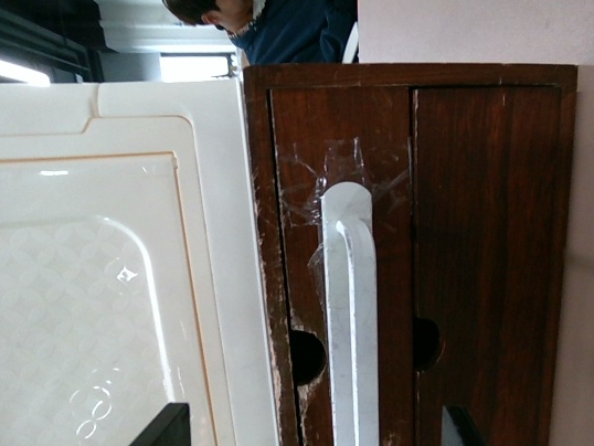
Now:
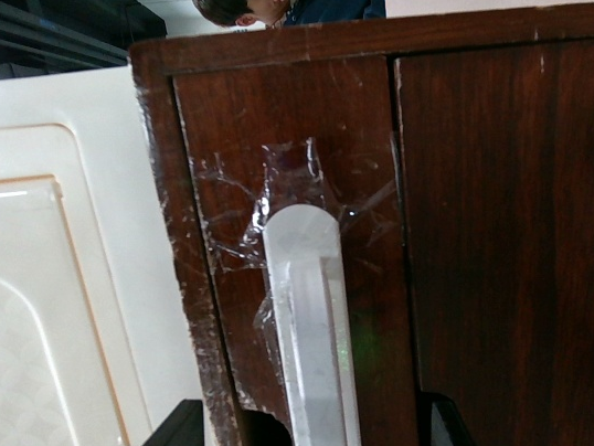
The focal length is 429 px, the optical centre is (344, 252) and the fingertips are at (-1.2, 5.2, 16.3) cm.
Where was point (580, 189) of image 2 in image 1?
[524, 182]
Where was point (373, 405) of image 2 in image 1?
[384, 328]
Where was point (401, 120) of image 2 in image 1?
[416, 130]
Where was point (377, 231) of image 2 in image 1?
[394, 203]
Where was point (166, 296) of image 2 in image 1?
[244, 245]
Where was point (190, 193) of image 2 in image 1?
[273, 170]
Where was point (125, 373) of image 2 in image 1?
[207, 303]
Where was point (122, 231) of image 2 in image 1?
[218, 195]
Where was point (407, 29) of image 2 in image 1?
[423, 70]
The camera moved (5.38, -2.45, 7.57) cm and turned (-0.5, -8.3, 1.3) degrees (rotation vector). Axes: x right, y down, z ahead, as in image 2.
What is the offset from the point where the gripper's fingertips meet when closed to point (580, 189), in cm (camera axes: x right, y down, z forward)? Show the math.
In image 1: (524, 182)
Lens distortion: small
Corrected for the turn = (524, 182) rotated by (0.5, 8.3, -1.3) degrees = (601, 168)
Shift in x = 601 - 580 = 21 px
Pixels from centre = 601 - 344 = 257 px
Depth = (focal length * move right - pixels from centre * move ahead) / shift = (429 * 5.38 - 257 * 7.57) / 21 = (2308.02 - 1945.49) / 21 = 362.53 / 21 = 17.3 cm
Right of the camera = (x - centre x) * depth / focal length = (580 - 344) * 17.3 / 429 = 9.5 cm
Down from the camera = (y - centre y) * depth / focal length = (189 - 252) * 17.3 / 429 = -2.5 cm
From the fingertips = (right, down, depth) - fingertips = (9.5, -2.5, 17.3) - (-1.2, 5.2, 16.3) = (10.7, -7.7, 1.0) cm
Is that point where the fingertips would close? no
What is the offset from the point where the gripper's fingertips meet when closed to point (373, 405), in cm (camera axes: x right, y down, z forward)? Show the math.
In image 1: (384, 328)
Lens distortion: small
Corrected for the turn = (384, 328) rotated by (0.5, 8.3, -1.3) degrees = (450, 324)
Shift in y = 324 - 405 = -81 px
Pixels from centre = 324 - 252 = 72 px
Depth = (focal length * move down - pixels from centre * move ahead) / shift = (429 * (-2.45) - 72 * 7.57) / (-81) = (-1051.05 - 545.04) / (-81) = -1596.09 / (-81) = 19.7 cm
Right of the camera = (x - centre x) * depth / focal length = (373 - 344) * 19.7 / 429 = 1.3 cm
Down from the camera = (y - centre y) * depth / focal length = (405 - 252) * 19.7 / 429 = 7.0 cm
From the fingertips = (right, down, depth) - fingertips = (1.3, 7.0, 19.7) - (-1.2, 5.2, 16.3) = (2.5, 1.8, 3.4) cm
Is that point where the fingertips would close? no
